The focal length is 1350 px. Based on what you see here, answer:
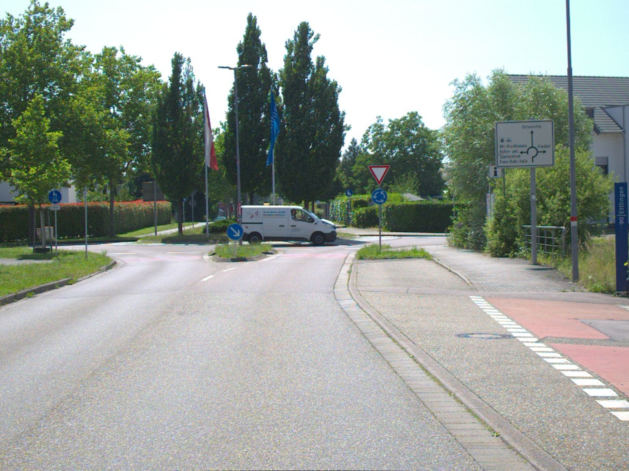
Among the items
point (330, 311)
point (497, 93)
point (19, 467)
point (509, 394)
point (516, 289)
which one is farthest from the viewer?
point (497, 93)

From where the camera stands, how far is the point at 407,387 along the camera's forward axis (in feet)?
40.4

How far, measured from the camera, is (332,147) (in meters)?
72.1

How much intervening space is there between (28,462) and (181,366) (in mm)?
5531

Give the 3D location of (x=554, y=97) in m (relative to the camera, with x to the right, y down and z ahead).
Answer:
(9.04, -5.17, 50.72)

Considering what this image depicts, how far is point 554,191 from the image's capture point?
4224 cm

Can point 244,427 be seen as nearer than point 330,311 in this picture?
Yes

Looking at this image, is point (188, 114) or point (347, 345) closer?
point (347, 345)

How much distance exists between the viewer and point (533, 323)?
773 inches

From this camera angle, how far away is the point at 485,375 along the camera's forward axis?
1284 centimetres

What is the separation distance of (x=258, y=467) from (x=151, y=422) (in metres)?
2.08

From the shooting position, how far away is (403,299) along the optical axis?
79.4 ft

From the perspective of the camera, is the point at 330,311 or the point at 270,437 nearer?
the point at 270,437

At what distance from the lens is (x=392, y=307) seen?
862 inches

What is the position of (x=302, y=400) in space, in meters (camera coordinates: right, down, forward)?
(-0.10, 1.37, 11.27)

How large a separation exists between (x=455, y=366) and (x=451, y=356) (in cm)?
91

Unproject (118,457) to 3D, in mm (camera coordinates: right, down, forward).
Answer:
(-1233, 1391, 8496)

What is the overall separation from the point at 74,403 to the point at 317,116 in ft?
201

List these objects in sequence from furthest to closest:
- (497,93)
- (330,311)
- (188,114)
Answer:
(188,114) → (497,93) → (330,311)

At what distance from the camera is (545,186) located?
42570mm

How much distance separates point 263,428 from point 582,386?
3.57m

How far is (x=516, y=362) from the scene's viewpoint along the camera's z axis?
1401 centimetres

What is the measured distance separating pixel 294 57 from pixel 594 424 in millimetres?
64279
